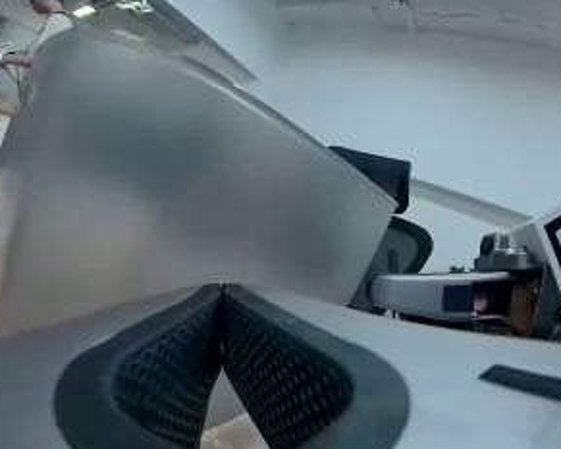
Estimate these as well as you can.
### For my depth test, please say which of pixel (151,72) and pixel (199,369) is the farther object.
pixel (199,369)

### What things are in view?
There is a large translucent, frosted panel or container, a black office chair, a white desk with equipment on it, a light surface and the gripper's fingers.

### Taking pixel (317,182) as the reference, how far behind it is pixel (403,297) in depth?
0.070 m

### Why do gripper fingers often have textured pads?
The texture adds grip, so objects are less likely to slip out.

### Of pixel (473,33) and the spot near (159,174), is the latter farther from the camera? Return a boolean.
false

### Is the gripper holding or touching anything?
The gripper's fingers meet at their tips near a large frosted object, but it's not clear whether they are holding or touching it.

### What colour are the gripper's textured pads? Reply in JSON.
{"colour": "black"}

